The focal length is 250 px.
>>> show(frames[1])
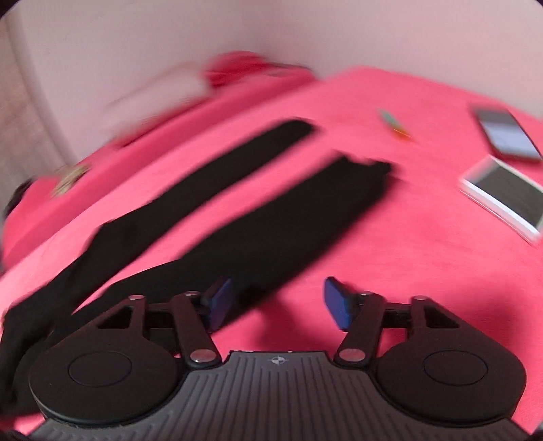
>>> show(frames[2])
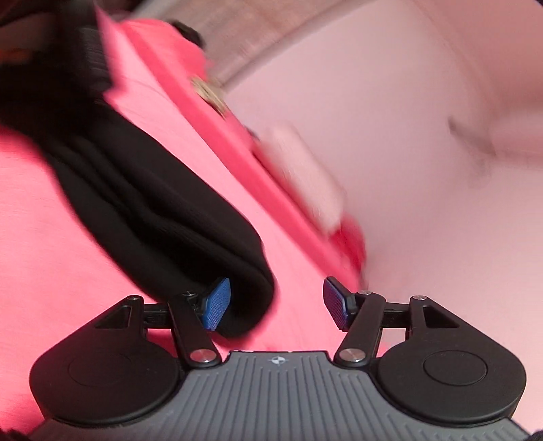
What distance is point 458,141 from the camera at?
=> About 1384 mm.
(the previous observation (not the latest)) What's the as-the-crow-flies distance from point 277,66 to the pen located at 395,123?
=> About 1120 mm.
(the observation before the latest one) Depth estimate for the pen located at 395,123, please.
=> About 286 mm.
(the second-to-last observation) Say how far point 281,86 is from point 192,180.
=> About 780 mm.
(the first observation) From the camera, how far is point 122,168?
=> About 852 mm.
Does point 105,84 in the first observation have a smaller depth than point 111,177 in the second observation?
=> No.
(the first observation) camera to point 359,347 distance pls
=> About 61 mm.
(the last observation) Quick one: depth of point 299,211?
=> About 1076 mm.
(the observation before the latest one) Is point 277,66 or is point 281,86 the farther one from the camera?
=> Point 277,66.
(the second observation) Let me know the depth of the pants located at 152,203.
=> About 141 mm.
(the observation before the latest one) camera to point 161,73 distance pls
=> About 931 mm.
